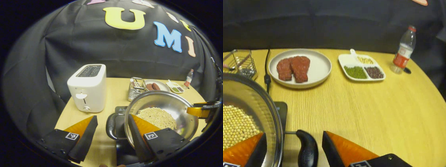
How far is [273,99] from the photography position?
31.0 centimetres

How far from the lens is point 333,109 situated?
325mm

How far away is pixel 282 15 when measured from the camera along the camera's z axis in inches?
15.94

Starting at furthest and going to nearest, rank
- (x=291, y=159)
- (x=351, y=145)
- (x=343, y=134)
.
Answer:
(x=343, y=134), (x=291, y=159), (x=351, y=145)

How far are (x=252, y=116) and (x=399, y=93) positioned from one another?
0.442 m

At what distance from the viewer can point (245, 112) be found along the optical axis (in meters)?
0.186

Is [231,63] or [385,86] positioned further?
[385,86]

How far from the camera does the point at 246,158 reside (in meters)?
0.068

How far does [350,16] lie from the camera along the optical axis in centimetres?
47.3

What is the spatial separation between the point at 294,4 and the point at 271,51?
0.841 feet

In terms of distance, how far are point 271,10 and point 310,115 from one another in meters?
0.452

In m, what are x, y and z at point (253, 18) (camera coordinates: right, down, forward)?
(-0.304, -0.308, 0.377)

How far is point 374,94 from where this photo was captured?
390 millimetres

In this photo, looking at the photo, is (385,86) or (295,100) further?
(385,86)

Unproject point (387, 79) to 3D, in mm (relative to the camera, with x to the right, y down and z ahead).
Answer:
(207, -16, 461)

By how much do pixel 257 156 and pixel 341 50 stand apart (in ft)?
1.871

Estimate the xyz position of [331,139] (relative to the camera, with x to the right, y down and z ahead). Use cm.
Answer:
(0.1, 6.9, 12.9)

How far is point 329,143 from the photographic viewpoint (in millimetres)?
123

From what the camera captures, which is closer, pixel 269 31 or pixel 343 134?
pixel 343 134

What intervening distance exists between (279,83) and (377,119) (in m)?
0.293

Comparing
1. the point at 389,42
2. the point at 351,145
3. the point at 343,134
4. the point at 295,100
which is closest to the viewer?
the point at 351,145

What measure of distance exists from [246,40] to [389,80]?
0.623m

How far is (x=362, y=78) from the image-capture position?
41.8cm
